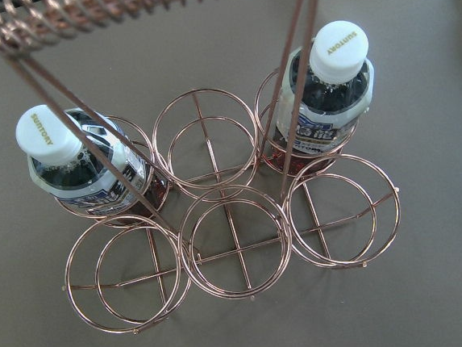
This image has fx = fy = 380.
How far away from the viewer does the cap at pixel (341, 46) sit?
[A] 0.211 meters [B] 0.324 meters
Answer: [A]
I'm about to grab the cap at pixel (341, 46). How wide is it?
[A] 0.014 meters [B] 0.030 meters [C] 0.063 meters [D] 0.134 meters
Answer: [B]
